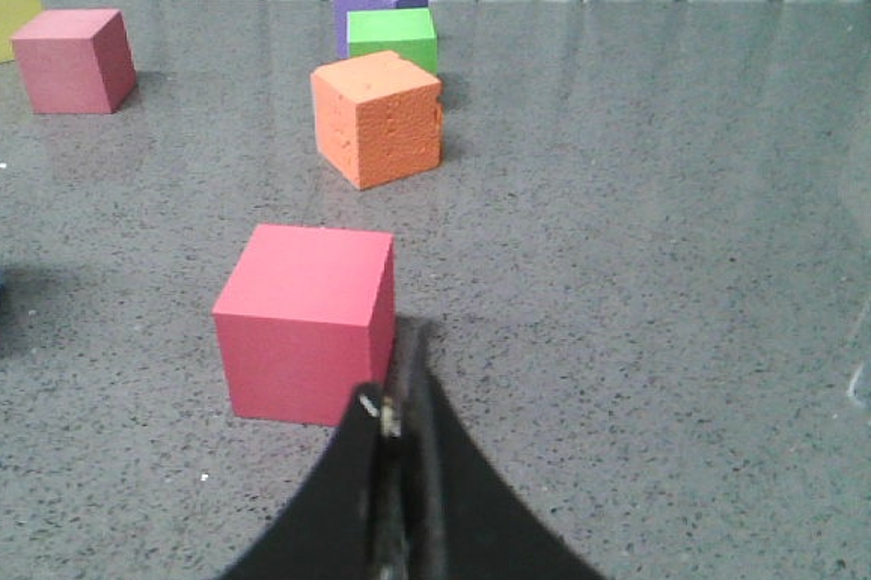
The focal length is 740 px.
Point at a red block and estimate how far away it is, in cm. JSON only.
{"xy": [303, 312], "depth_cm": 28.3}
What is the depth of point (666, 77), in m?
0.59
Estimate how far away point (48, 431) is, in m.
0.32
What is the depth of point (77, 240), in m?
0.43
